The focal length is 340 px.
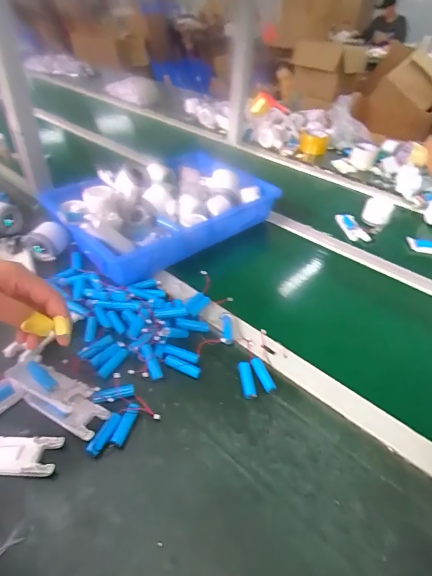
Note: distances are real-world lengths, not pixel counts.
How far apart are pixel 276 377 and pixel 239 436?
0.331 feet

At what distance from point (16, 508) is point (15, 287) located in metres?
0.223

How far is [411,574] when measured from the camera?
1.060ft

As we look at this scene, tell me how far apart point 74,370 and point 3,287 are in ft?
0.611

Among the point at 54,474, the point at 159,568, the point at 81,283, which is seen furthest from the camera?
the point at 81,283

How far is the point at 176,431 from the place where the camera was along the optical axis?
414mm

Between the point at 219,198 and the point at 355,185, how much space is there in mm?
478

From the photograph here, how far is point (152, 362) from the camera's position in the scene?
0.461 m

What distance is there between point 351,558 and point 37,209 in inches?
32.02

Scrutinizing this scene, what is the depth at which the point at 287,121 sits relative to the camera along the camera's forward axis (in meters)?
1.152

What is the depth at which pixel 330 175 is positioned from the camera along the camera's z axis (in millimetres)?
1018

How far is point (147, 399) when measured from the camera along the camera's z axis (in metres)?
0.442

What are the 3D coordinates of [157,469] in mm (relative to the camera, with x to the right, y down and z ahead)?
(-65, 200, 379)

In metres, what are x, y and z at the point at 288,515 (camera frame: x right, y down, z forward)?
(0.075, 0.234, 0.352)

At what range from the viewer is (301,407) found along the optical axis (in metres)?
0.449

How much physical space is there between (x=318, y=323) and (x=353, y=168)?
0.572 metres

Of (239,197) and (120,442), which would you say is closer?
(120,442)

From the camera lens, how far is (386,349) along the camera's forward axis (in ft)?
2.428

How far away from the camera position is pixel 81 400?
426 millimetres

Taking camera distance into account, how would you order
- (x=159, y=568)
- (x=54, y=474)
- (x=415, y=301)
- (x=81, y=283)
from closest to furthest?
(x=159, y=568) < (x=54, y=474) < (x=81, y=283) < (x=415, y=301)

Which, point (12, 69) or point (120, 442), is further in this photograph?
point (12, 69)

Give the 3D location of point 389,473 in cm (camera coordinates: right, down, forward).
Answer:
(19.9, 21.2, 39.4)
